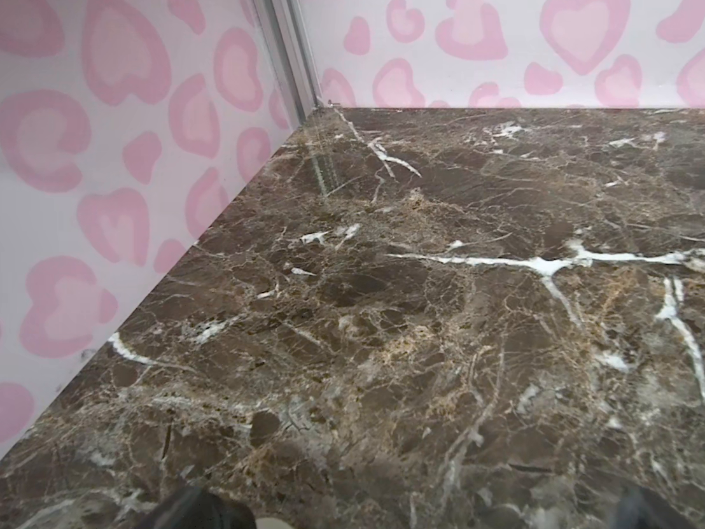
- estimated depth of the point at [681, 212]: 25 cm
- the point at [305, 42] or the point at [62, 456] in front: the point at [62, 456]
- the point at [663, 170] depth estimate: 28 cm
- the point at [649, 342] camera distance: 19 cm
- range to the point at [107, 291]: 35 cm
- depth at the point at [452, 445]: 19 cm
